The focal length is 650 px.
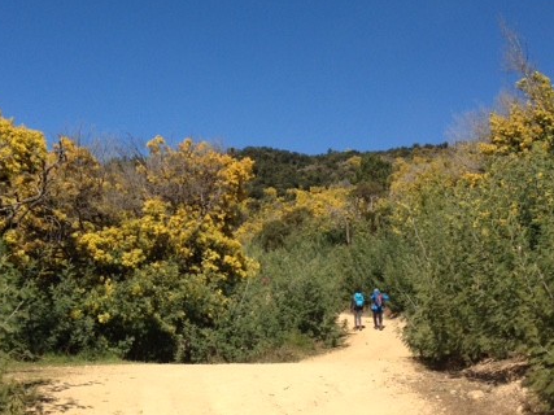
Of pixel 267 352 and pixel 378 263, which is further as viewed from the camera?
pixel 378 263

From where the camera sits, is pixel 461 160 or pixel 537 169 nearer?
pixel 537 169

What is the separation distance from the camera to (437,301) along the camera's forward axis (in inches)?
399

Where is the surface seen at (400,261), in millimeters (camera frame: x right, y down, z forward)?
(4187, 1820, 22539)

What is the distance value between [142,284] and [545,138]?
10.7 metres

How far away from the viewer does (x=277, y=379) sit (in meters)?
9.85

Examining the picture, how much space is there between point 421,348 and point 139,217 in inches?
360

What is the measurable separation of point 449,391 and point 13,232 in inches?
378

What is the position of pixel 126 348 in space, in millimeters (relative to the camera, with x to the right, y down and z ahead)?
(-3479, 3244, 15135)

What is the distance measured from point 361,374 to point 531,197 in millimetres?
3679

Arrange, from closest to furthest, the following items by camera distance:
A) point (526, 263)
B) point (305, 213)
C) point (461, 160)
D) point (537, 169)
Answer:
point (526, 263)
point (537, 169)
point (461, 160)
point (305, 213)

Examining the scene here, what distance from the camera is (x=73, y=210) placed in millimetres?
16880

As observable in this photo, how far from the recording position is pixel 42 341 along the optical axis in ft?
47.3

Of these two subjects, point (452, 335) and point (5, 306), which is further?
point (452, 335)

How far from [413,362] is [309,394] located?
3.34 metres

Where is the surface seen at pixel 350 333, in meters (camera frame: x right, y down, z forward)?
(2.42, 4.14, 21.78)

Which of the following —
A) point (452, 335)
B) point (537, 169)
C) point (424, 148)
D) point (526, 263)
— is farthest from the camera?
point (424, 148)

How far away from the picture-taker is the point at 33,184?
14948mm

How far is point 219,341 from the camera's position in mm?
15866

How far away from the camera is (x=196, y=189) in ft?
61.4

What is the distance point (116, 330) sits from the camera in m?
15.7

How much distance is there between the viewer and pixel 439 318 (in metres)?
10.2

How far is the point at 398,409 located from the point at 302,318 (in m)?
10.5
